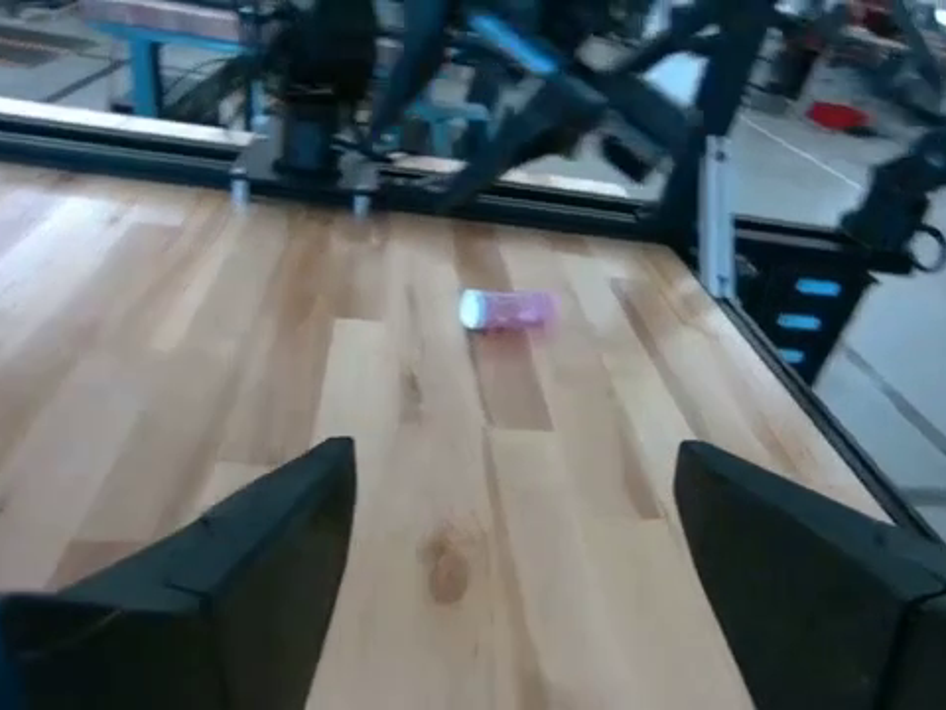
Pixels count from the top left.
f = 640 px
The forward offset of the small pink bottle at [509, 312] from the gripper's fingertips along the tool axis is 33 cm.
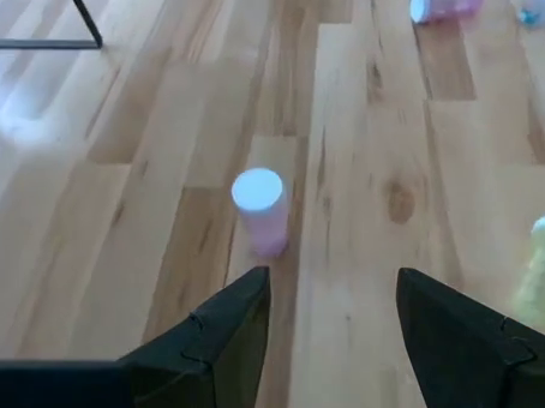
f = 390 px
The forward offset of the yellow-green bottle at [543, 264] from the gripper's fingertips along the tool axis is 11 cm.
